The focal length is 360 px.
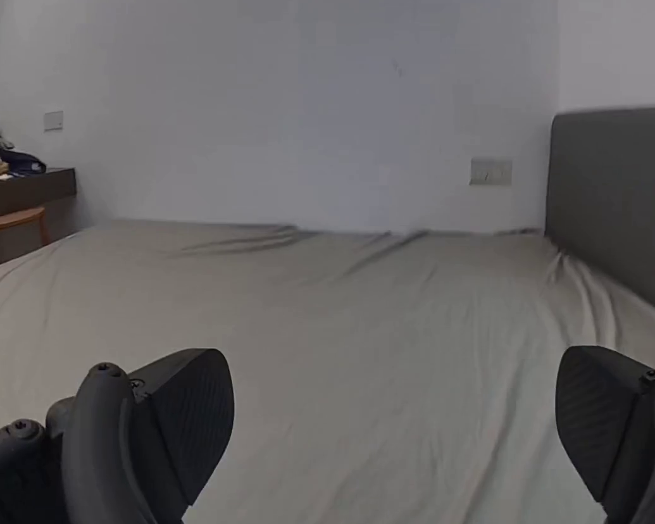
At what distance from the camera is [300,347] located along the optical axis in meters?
0.70

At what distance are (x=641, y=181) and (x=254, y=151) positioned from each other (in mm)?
1355

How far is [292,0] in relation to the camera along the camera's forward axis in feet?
3.84

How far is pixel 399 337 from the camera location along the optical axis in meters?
0.72

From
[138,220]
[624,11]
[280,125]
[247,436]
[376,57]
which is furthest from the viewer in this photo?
[138,220]

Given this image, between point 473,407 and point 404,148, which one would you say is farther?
point 404,148

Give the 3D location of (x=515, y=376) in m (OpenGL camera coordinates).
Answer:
(0.315, -0.215, -0.559)

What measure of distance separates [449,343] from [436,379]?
118mm

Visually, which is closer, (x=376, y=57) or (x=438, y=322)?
(x=438, y=322)

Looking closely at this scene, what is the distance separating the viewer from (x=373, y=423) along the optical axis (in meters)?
0.51

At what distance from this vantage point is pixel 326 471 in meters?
0.43

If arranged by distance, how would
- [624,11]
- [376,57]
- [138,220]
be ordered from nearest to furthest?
1. [624,11]
2. [376,57]
3. [138,220]

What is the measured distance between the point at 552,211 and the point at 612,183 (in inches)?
16.78

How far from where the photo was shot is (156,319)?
785 mm

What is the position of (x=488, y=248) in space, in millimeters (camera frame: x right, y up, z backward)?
(570, 35, -1191)

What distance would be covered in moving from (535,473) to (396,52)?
1.36 metres

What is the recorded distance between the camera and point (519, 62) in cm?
110.9

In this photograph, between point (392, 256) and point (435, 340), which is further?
point (392, 256)

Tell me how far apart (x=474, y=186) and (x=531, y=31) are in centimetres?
69.7

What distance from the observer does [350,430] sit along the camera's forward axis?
0.50 meters

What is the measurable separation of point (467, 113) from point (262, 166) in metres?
0.85

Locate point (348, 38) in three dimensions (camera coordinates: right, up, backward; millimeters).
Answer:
(52, 850, -1194)

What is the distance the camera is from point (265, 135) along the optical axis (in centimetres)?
137.5
